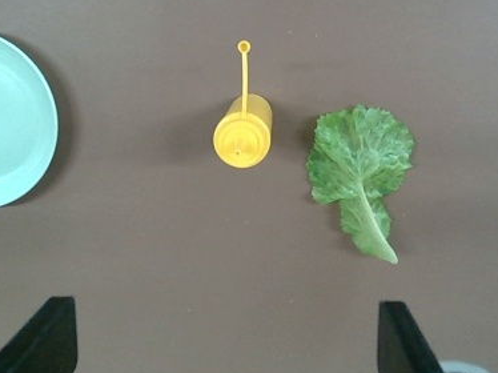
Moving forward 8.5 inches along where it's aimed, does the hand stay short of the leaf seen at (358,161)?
yes
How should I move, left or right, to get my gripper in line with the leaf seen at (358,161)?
The leaf seen at (358,161)? right.
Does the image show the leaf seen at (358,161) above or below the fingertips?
The leaf seen at (358,161) appears above the fingertips in the image.
